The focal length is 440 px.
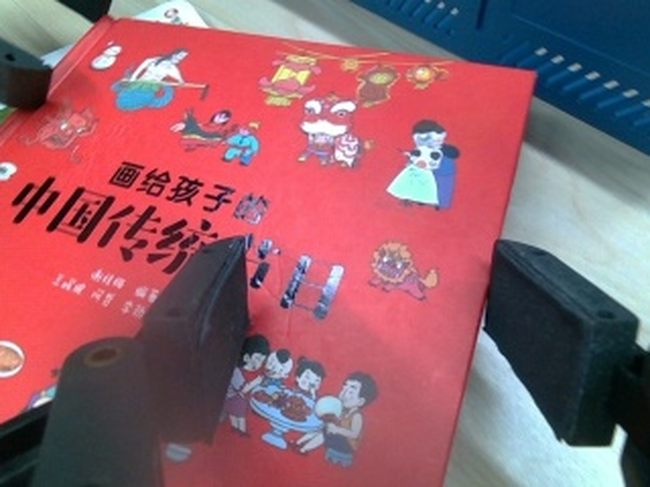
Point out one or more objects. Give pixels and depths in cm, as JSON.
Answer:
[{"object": "cover", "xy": [204, 153], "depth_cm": 12.7}]

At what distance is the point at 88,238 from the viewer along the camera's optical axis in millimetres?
111

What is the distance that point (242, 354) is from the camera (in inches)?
3.53

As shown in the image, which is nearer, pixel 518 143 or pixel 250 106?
pixel 518 143

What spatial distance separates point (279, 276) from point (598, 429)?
0.064 m

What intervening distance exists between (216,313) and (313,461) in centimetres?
3.2

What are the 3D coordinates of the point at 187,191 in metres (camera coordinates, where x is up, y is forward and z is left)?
(0.014, 0.117, 0.036)

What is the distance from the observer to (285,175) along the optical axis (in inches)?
4.57

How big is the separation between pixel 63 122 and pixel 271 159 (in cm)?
8.4

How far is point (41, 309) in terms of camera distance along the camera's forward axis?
10.0 centimetres

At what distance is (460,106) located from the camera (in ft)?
0.408

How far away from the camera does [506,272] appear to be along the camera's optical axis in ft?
0.282

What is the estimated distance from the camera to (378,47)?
0.612 feet

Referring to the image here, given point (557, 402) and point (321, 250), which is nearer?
point (557, 402)

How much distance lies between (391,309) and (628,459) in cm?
4.5

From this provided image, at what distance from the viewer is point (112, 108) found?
15.3 centimetres

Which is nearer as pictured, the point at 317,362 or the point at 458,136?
the point at 317,362

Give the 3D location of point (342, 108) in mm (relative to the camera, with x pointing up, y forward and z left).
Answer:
(40, 132, -5)
